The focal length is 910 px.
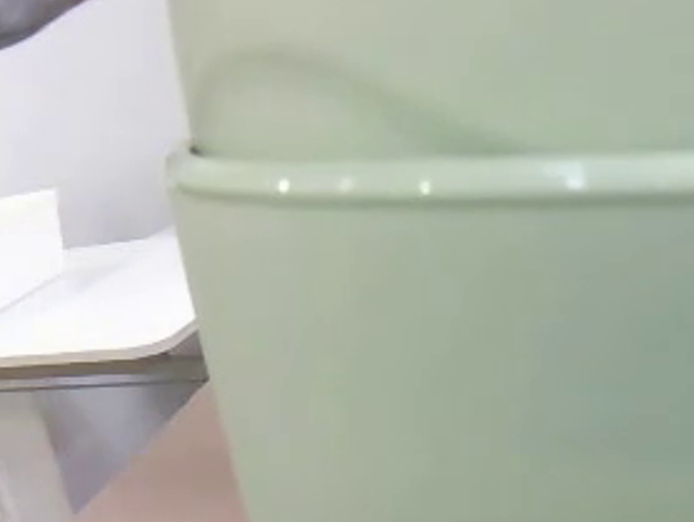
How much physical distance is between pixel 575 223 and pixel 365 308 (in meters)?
0.015

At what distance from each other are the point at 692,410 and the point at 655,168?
1.7 cm

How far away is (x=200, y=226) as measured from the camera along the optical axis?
0.070 meters

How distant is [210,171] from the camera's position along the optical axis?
0.225 feet

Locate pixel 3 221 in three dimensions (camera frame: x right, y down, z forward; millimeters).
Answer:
(-545, -77, 1377)

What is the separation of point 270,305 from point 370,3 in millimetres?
23

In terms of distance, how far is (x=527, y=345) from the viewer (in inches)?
2.24

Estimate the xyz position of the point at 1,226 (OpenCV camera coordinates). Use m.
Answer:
(-0.546, -0.069, 1.369)

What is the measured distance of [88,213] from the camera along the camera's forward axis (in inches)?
89.08

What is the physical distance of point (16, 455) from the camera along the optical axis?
2013mm

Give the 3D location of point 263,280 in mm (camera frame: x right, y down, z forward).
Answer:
(-6, 1, 66)

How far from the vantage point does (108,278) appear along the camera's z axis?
1419 millimetres

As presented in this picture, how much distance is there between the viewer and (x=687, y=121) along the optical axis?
0.173ft

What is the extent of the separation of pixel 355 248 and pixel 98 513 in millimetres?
635

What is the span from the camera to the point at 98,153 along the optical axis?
2.321 m

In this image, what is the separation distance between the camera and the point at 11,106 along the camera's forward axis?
197.6 cm
